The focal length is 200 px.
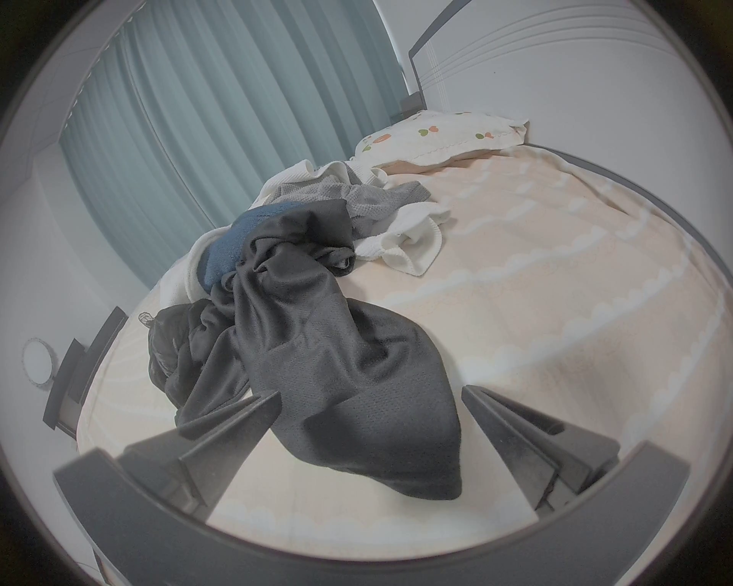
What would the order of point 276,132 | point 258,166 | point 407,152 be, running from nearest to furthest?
point 407,152, point 276,132, point 258,166

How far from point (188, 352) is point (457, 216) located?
36.4 cm

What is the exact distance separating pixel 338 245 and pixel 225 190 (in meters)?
1.594

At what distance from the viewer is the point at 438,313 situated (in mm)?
144

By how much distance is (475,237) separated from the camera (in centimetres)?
18.7

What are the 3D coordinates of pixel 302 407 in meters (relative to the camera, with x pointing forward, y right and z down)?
(0.110, -0.040, 0.071)

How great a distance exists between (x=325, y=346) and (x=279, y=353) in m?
0.040

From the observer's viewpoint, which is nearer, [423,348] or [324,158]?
[423,348]

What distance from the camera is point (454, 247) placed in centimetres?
18.7

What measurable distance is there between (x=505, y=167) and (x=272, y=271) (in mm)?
433

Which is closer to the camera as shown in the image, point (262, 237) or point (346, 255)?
point (262, 237)

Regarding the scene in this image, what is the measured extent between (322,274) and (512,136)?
0.511 metres

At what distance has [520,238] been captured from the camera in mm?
164

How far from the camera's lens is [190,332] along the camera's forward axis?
188 millimetres

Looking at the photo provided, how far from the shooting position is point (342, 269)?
0.217 m

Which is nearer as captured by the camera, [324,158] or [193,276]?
[193,276]

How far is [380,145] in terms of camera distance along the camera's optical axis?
1.261 feet

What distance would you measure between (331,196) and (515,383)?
0.235 meters

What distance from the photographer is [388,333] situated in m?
0.131

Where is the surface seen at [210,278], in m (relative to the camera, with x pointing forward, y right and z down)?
(0.213, -0.199, -0.019)

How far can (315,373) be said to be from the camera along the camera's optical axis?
12.0 cm

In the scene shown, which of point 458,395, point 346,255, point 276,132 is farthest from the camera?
point 276,132

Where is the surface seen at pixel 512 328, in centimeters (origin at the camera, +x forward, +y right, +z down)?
(11.4, 9.9, 2.4)
